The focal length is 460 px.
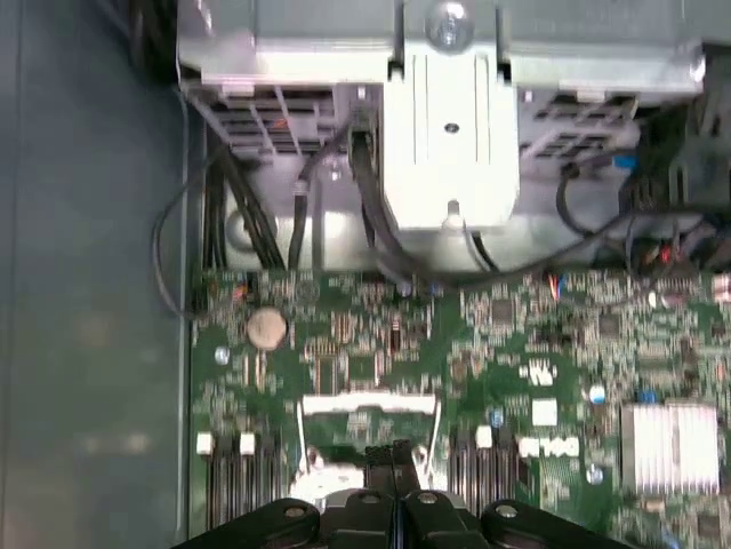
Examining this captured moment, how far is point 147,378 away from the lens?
191 mm

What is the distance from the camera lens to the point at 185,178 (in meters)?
0.229

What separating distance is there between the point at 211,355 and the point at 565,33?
0.211m

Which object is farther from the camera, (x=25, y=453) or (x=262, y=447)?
(x=262, y=447)

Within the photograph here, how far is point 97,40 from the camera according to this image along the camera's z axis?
15.4cm

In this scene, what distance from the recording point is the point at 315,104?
18.3cm

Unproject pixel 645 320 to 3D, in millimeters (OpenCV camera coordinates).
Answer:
(152, 22, 241)

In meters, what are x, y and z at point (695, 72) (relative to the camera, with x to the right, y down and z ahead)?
(0.122, -0.076, 0.165)

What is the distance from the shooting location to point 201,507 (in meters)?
0.228

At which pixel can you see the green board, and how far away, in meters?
[344, 344], 0.237 meters

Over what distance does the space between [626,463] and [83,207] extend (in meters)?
0.271

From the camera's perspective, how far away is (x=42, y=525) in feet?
0.411

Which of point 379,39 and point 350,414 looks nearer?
point 379,39

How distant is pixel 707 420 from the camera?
0.232m

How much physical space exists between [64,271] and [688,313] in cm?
28.7

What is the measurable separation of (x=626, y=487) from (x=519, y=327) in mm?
100

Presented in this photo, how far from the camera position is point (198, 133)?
240mm

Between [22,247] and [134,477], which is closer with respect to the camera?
[22,247]
